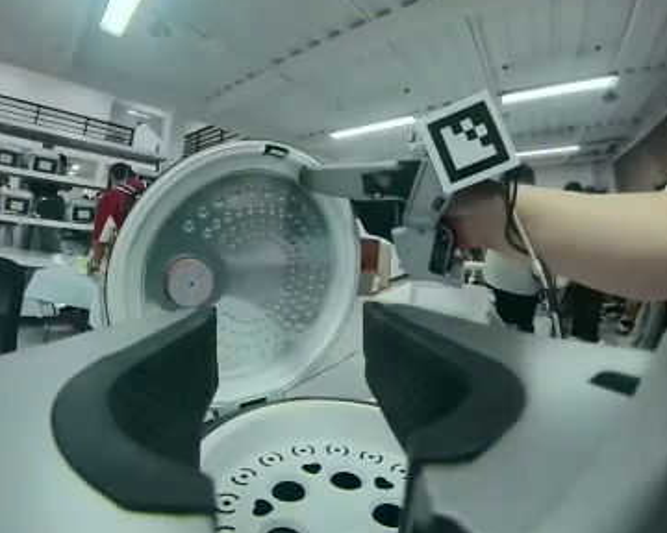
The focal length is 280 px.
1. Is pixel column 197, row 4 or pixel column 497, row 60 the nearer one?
Pixel column 197, row 4
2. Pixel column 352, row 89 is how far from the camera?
2.93 meters
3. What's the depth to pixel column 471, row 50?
2.05 meters
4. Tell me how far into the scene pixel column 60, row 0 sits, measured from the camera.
0.85 meters
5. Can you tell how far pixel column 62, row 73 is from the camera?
1.69 meters
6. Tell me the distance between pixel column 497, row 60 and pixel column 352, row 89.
1.68 meters
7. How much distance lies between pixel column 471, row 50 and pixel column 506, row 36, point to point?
0.37 meters
